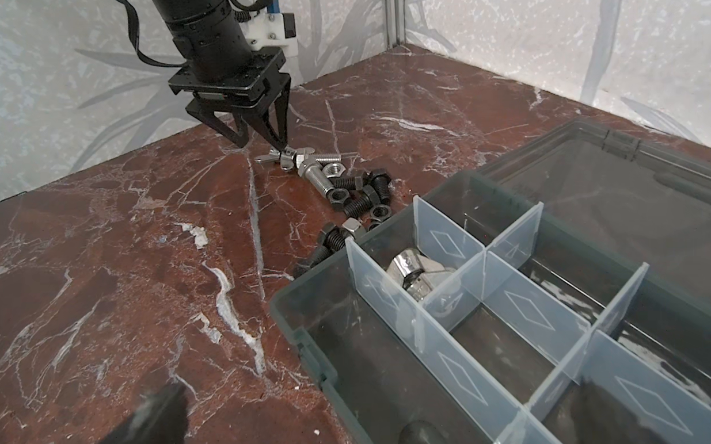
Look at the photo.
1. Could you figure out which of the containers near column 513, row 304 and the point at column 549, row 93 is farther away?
The point at column 549, row 93 is further.
